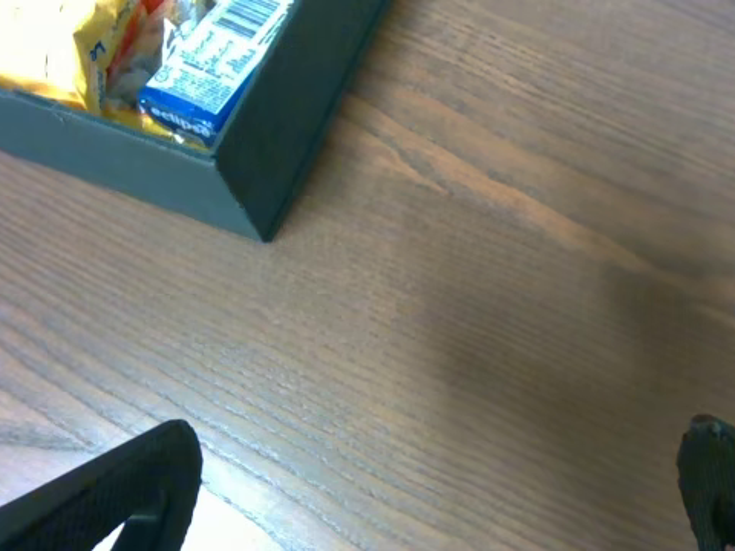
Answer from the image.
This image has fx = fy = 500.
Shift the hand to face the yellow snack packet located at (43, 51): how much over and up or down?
Approximately 15 cm to the left and 7 cm up.
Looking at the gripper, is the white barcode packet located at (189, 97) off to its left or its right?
From what I can see, left.
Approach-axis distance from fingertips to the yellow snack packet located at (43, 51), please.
13 cm forward.
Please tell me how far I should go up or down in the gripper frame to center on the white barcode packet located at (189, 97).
For the arm to point straight at the white barcode packet located at (189, 97), its up/down shift in the tool frame is 5 cm up.
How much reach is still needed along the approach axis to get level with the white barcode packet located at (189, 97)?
Roughly 13 cm.
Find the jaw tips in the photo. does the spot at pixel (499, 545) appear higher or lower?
The spot at pixel (499, 545) is lower in the photo.
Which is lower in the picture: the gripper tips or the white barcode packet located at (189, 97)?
The gripper tips are lower in the picture.
